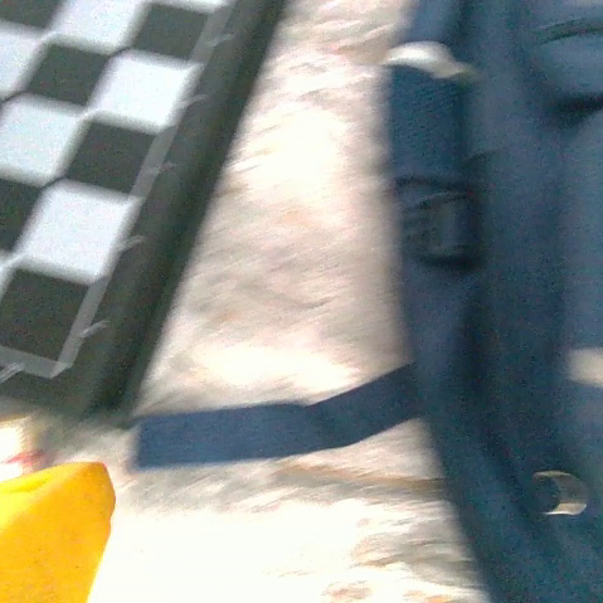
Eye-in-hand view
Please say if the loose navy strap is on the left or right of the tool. With respect to the fingers, the loose navy strap is located on the left.
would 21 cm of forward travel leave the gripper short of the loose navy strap No.
